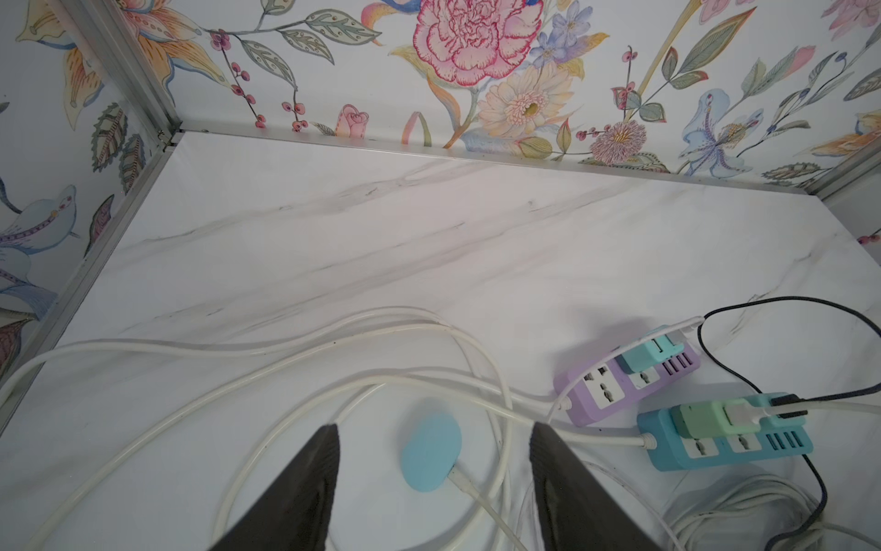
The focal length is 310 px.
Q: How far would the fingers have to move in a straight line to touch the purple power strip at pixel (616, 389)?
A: approx 27.9 centimetres
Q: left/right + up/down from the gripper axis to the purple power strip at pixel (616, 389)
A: The alignment correction needed for the purple power strip at pixel (616, 389) in gripper coordinates is 17.7 centimetres right and 14.7 centimetres down.
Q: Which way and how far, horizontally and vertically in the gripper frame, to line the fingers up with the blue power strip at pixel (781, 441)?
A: To center the blue power strip at pixel (781, 441) on the tool axis, the gripper moves 33.6 centimetres right and 18.8 centimetres down.
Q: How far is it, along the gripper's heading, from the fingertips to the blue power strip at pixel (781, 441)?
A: 13.4 centimetres ahead.
